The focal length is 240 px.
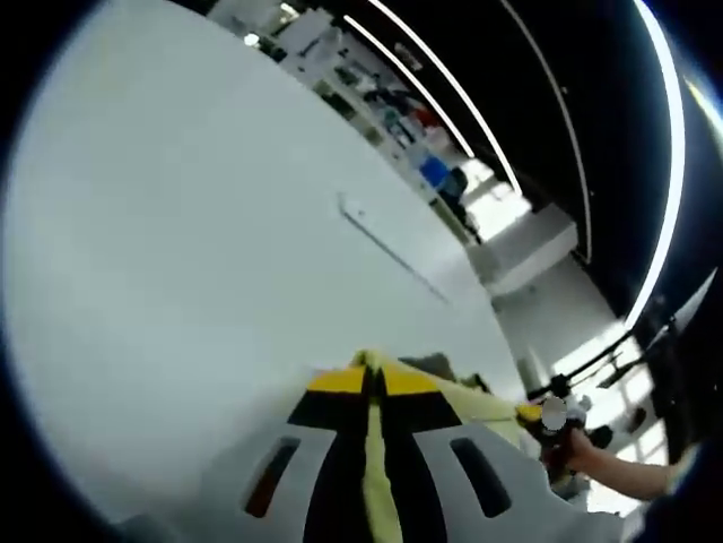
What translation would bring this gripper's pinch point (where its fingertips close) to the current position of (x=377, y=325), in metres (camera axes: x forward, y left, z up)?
(0.070, -0.008, 0.001)

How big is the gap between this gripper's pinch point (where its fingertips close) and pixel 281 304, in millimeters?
56

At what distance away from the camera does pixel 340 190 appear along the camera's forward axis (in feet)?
0.98

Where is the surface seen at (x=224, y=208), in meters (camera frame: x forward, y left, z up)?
(0.130, 0.094, 0.036)

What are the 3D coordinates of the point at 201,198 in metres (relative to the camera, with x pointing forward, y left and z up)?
(0.117, 0.105, 0.041)

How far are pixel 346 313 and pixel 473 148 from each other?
6.63 metres

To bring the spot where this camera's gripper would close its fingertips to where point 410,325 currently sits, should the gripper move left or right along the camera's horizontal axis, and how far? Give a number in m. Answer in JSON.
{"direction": "right", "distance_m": 0.043}

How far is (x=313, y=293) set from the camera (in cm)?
15.6

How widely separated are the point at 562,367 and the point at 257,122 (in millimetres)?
4797

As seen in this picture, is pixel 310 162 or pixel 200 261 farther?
pixel 310 162

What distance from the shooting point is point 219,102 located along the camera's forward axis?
182mm

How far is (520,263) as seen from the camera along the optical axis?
3.48 m

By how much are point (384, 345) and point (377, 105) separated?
5885mm

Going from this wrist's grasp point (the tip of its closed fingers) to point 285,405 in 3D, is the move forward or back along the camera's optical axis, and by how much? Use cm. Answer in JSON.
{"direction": "back", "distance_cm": 3.1}

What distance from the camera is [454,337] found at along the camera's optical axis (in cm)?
32.0

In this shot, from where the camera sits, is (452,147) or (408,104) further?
(452,147)

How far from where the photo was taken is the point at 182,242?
94mm

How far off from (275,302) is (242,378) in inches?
1.96

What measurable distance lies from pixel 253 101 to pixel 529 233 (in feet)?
14.80

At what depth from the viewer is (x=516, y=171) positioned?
4480mm

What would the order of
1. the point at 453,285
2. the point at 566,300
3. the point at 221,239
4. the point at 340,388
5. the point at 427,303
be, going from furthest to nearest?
1. the point at 566,300
2. the point at 453,285
3. the point at 427,303
4. the point at 221,239
5. the point at 340,388

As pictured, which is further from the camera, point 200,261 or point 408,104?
point 408,104

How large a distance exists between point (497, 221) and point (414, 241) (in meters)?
4.98

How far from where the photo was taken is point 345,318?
0.547 feet

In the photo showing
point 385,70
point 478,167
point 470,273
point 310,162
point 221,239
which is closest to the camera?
point 221,239

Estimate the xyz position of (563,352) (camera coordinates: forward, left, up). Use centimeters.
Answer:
(303.1, -339.9, -154.7)

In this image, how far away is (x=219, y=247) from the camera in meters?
0.11
